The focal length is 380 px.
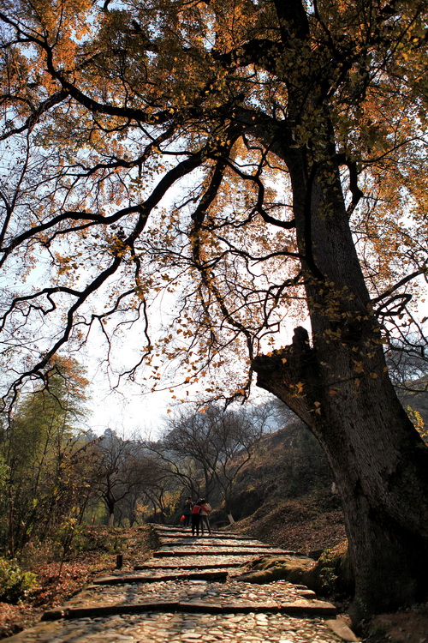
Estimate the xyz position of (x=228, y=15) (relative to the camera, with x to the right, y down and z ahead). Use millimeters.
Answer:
(314, -6397, 7918)

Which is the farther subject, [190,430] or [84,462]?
[190,430]

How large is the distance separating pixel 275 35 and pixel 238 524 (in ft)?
72.3

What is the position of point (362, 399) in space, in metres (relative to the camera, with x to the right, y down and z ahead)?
(1.85, 0.98, 4.71)

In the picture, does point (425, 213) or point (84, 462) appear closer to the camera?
point (425, 213)

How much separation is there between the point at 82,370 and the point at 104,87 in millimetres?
11583

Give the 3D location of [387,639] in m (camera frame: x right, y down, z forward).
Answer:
(1.65, 3.03, 3.60)

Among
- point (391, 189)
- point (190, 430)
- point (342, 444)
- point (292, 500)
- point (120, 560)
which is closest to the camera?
point (342, 444)

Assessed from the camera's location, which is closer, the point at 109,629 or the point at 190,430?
the point at 109,629

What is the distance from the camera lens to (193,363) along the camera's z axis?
5281 mm

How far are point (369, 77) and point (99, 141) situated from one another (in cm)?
600

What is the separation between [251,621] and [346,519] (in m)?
1.72

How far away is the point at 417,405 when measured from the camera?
31.9 metres

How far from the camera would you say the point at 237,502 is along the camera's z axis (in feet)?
83.4

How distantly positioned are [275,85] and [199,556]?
9571 millimetres

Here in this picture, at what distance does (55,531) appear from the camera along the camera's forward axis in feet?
31.4

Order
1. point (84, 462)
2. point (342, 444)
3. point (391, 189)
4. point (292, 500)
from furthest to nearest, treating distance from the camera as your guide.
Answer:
point (292, 500)
point (84, 462)
point (391, 189)
point (342, 444)

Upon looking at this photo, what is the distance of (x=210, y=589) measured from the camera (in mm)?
5195

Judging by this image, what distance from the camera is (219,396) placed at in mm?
5832

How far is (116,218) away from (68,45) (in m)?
3.69

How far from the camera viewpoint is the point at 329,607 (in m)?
4.13

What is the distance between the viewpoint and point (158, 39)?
7477 millimetres

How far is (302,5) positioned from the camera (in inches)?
274
